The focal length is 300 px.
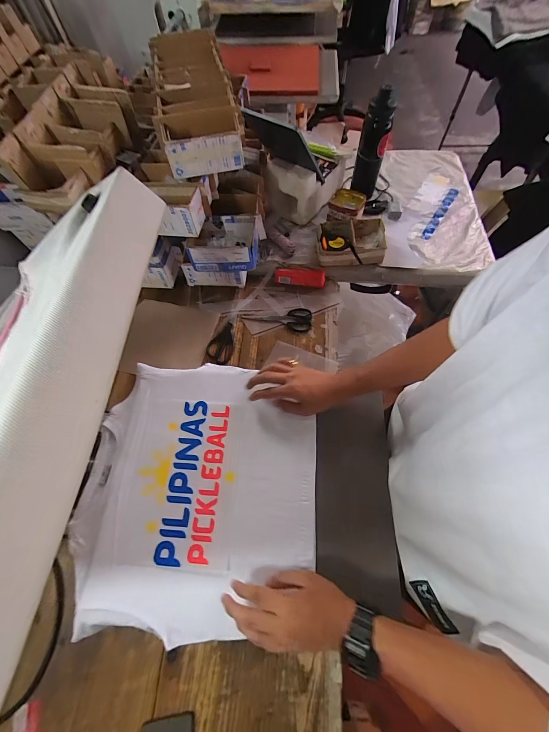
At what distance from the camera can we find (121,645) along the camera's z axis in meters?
0.521

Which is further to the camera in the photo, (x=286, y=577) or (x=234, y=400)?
(x=234, y=400)

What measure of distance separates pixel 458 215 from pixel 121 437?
106.9cm

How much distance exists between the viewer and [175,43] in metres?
0.751

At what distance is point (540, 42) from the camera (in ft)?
4.480

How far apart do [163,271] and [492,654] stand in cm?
85.3

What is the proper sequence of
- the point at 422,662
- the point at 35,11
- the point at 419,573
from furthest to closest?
the point at 35,11, the point at 419,573, the point at 422,662

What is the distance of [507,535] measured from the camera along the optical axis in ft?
0.803

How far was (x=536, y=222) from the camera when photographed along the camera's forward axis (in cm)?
99.3

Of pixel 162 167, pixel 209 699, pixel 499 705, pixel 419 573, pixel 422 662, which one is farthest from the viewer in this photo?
pixel 162 167

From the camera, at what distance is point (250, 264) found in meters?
0.692

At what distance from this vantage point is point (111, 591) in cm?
44.3

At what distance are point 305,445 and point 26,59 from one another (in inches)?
44.71

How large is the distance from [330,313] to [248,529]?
53.0cm

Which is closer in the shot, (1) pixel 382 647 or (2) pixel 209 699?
(1) pixel 382 647

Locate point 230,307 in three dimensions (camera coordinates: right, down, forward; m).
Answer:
(-0.118, -0.161, 0.796)

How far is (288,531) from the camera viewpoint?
0.468 m

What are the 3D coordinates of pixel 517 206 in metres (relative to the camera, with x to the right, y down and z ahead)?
(0.823, -0.544, 0.970)

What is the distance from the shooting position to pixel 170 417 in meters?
0.547

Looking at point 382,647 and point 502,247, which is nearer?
point 382,647

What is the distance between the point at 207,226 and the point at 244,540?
66.4cm

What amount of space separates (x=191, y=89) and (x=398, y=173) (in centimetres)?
71.2

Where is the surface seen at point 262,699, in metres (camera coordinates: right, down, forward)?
(-0.019, 0.521, 0.490)
